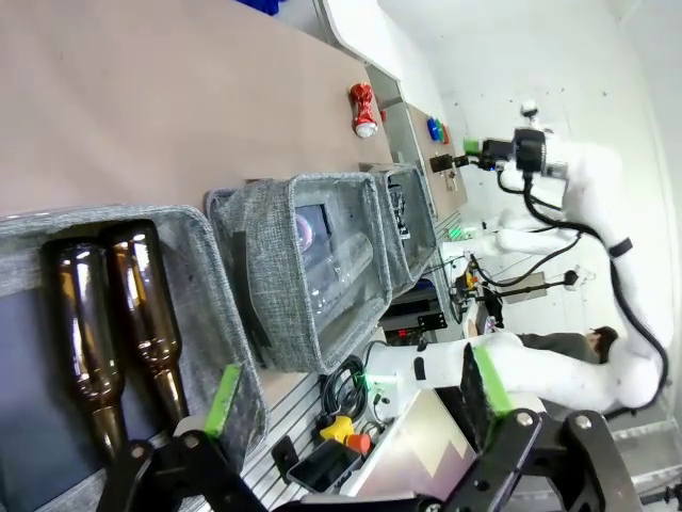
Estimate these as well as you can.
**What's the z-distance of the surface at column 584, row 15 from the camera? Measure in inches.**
It's about 95.8 in away.

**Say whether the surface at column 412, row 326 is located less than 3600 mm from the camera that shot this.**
yes

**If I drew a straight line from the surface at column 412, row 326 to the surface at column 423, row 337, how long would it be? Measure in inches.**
~3.6 in

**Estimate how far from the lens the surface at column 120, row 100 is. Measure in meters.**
0.327 m, roughly.

